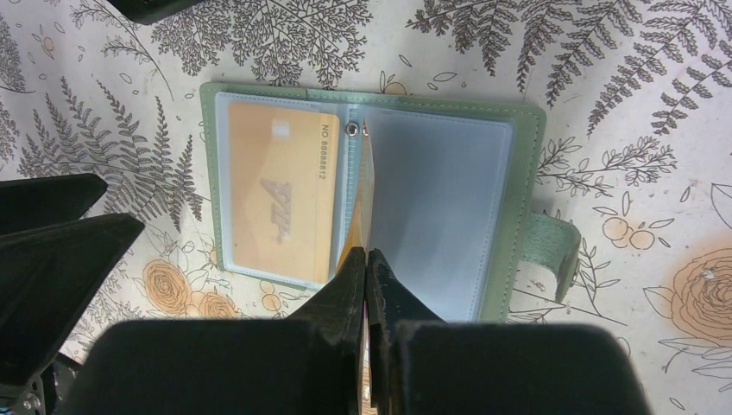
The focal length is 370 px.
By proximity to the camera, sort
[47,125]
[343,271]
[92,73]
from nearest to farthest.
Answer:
[343,271], [92,73], [47,125]

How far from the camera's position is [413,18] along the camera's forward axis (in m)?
0.150

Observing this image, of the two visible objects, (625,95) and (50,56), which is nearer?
(625,95)

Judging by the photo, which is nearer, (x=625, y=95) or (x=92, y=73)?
(x=625, y=95)

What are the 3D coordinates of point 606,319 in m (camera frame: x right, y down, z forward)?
(0.101, 0.046, 0.158)

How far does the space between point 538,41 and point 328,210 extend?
0.113 meters

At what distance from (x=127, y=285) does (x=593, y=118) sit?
0.288 meters

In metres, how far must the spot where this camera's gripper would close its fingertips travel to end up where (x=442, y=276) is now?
0.048

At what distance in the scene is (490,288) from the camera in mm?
172

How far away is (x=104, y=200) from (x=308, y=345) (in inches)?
10.36

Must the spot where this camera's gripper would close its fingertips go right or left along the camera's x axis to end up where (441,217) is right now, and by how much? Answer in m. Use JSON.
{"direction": "right", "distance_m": 0.034}

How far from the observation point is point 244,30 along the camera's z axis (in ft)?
0.572

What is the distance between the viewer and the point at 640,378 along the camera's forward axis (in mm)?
160

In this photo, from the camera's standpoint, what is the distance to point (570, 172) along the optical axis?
14.7 centimetres

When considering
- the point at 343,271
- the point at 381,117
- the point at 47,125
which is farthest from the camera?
the point at 47,125

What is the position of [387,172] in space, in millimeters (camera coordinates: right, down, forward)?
(8, -18, 172)

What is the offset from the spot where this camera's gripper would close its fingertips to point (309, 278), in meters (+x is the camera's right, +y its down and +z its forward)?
(-0.031, 0.018, 0.051)

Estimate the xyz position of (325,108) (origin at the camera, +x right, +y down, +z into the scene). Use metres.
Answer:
(-0.020, -0.047, 0.171)

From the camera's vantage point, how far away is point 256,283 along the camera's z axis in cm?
21.5

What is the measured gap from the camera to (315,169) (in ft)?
0.587

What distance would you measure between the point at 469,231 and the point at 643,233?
2.62 inches

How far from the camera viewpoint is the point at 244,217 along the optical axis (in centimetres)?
20.2

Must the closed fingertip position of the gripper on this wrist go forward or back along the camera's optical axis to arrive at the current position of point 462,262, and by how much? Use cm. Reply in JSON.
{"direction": "forward", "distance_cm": 2.4}

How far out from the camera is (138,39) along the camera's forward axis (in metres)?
0.195

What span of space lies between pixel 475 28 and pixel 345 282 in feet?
0.360

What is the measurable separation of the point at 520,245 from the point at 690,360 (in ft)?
0.269

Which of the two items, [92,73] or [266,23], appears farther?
[92,73]
